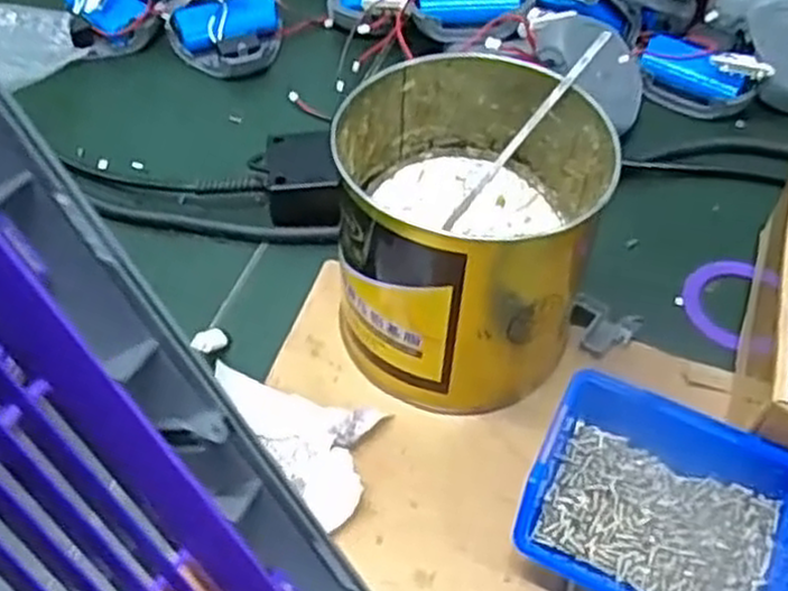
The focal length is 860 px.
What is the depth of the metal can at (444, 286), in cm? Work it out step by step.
Opposite edges: (474, 53), (474, 414)
Physical size ≈ 17.5 cm
Size in the image = 414 − 53 = 361 px
Depth = focal length × physical size / size in the image = 860 × 17.5 / 361 = 41.7 cm
